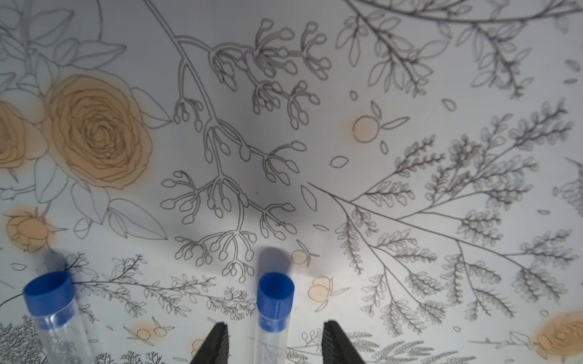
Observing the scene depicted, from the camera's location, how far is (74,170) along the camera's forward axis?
90 mm

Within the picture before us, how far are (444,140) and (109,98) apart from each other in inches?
4.68

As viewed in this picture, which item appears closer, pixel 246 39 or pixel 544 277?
pixel 246 39

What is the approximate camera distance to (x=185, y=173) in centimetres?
9.2

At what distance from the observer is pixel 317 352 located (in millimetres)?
124

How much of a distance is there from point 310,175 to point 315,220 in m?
0.018

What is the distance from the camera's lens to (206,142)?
89 mm

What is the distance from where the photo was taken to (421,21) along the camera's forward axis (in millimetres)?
81

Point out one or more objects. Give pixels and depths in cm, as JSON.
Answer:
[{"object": "inner tube", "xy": [271, 357], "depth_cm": 12.4}]

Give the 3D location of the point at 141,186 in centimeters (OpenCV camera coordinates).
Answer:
(-5.9, 0.2, 9.3)

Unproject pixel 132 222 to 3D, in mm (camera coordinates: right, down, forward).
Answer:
(-67, 16, 98)

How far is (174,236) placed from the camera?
3.96 inches

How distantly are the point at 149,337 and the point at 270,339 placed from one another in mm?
62

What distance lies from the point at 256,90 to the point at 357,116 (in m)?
0.036

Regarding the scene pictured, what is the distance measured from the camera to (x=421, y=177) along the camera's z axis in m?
0.097

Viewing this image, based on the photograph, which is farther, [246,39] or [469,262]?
[469,262]

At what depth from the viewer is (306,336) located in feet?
0.395

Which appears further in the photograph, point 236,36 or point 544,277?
point 544,277
